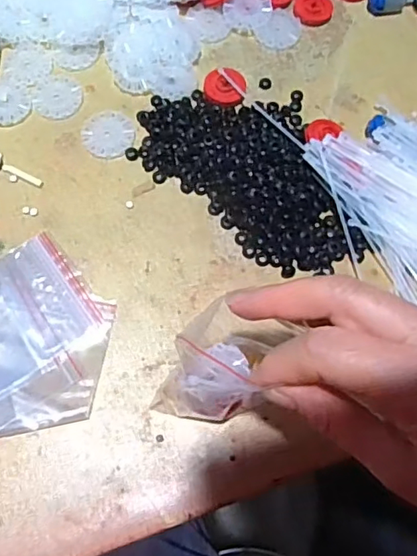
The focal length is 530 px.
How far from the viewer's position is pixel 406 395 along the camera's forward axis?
0.675ft

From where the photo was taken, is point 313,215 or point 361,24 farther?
point 361,24

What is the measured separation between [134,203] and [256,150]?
0.311ft

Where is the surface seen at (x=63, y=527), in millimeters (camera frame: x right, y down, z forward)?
(-84, 140, 315)

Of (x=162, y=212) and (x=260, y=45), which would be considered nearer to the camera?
(x=162, y=212)

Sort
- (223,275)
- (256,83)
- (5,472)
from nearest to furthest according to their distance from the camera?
(5,472), (223,275), (256,83)

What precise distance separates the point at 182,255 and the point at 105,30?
0.194 m

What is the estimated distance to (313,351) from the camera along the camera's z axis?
22.0 cm

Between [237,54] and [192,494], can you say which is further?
[237,54]

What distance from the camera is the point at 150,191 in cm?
38.2

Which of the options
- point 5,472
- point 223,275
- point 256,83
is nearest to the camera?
point 5,472

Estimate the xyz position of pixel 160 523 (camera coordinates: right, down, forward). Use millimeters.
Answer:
(-29, 137, 320)

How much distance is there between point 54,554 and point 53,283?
0.156 metres

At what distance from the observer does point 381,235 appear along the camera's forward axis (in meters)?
0.376

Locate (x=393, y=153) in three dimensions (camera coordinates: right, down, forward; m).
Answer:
(0.130, -0.090, 0.386)

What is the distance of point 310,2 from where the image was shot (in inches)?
17.14

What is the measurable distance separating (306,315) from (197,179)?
0.569ft

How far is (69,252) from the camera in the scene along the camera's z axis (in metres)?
0.364

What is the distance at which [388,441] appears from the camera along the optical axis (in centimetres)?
22.5

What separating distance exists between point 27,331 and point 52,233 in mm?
70

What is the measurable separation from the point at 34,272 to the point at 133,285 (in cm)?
6.8

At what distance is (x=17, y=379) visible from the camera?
33.5cm

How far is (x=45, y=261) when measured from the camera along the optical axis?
35.8cm
